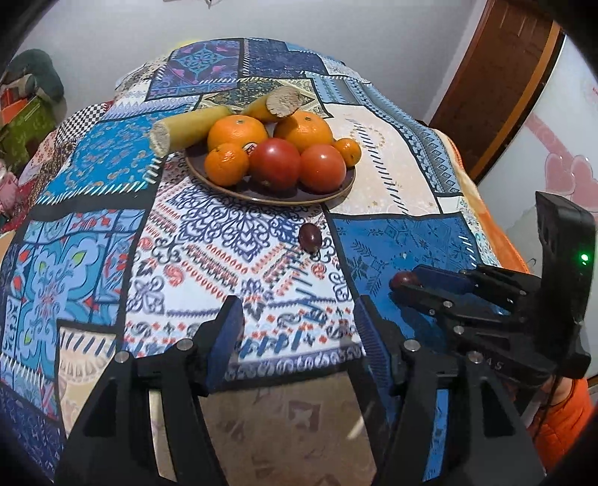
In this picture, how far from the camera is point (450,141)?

~0.331 m

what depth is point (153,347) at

~0.109 m

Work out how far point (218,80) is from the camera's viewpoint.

~0.381 m

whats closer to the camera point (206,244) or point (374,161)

point (206,244)

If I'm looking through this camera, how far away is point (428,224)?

~0.250 m

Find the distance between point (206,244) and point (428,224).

~0.244 m

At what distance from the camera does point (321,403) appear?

~0.107 m

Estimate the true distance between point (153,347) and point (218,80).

~0.501 m

